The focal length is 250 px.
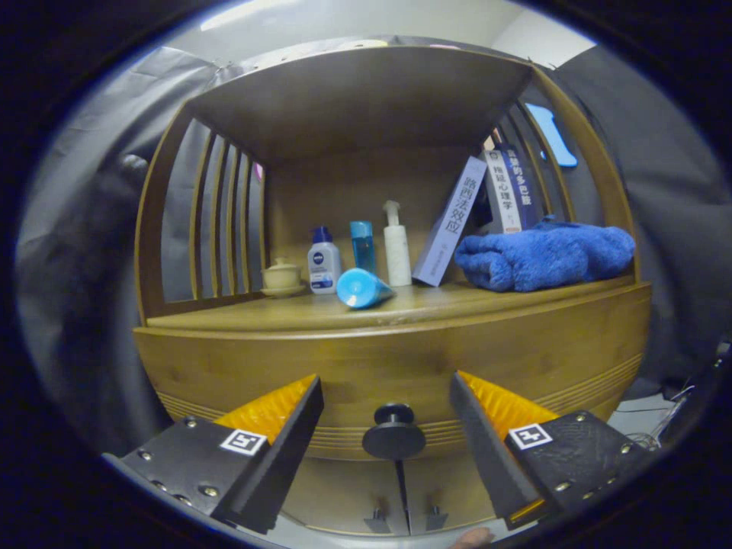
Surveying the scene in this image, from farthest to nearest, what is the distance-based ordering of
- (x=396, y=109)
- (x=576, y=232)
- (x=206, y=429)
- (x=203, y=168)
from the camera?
(x=396, y=109)
(x=203, y=168)
(x=576, y=232)
(x=206, y=429)

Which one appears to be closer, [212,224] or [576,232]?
[576,232]

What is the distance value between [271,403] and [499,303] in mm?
161

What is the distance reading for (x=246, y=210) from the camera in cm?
48.0

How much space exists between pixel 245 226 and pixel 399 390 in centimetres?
48.1

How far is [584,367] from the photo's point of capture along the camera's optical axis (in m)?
0.136

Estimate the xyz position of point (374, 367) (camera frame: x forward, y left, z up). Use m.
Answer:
(0.151, -0.004, -0.068)

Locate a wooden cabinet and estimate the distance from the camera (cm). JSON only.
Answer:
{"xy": [396, 359], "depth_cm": 15.0}

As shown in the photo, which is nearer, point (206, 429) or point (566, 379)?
point (206, 429)

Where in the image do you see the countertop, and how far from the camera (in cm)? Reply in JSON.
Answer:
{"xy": [418, 306], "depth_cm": 17.7}

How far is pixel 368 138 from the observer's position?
0.485 meters

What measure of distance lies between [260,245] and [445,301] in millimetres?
487

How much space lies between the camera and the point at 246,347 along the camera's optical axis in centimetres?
16.0

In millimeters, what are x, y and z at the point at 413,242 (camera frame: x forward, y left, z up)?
(534, -103, 82)

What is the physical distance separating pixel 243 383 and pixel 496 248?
0.252 m

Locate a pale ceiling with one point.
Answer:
[381, 19]

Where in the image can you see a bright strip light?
(252, 14)

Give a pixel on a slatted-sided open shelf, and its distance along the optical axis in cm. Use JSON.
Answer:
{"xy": [358, 100], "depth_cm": 33.9}

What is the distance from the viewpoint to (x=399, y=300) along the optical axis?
0.226 m

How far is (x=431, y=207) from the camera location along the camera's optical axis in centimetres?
53.3

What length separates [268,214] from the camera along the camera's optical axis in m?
0.575

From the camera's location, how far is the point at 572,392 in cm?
13.5
